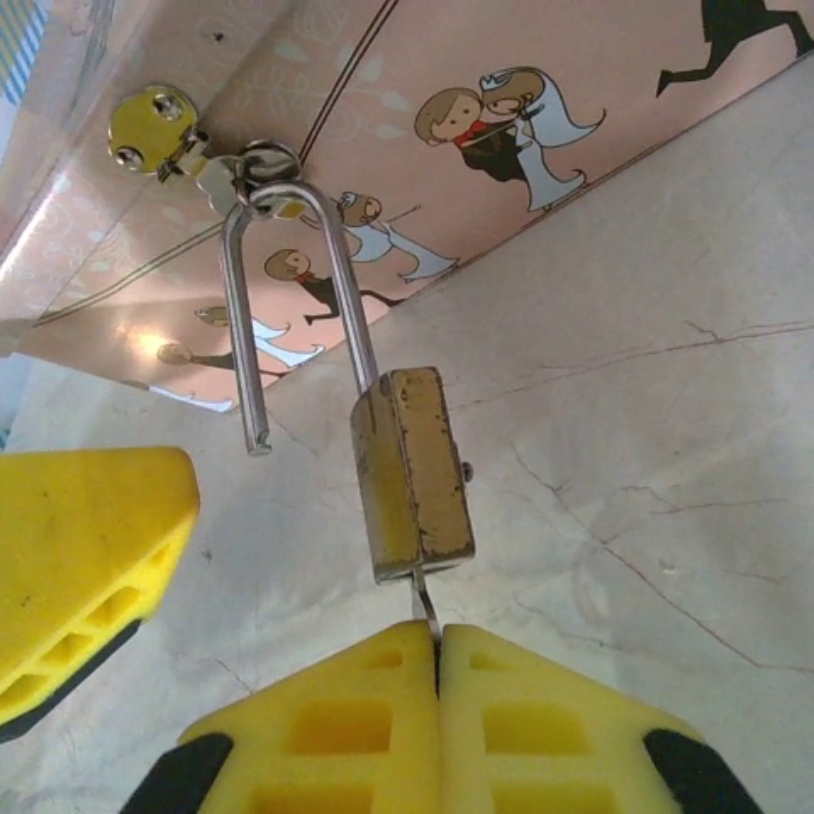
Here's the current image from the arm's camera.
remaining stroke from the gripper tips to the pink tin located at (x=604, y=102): 0.066 meters.
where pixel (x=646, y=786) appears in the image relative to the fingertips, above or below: Below.
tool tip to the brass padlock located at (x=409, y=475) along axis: 0.006 meters.
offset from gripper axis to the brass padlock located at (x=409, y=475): 0.004 meters to the left, then 0.027 meters up.
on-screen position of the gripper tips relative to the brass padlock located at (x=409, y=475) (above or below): Below.
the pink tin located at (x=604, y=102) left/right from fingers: 0.031 meters to the right.
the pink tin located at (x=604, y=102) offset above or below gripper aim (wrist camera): 0.069 meters up.
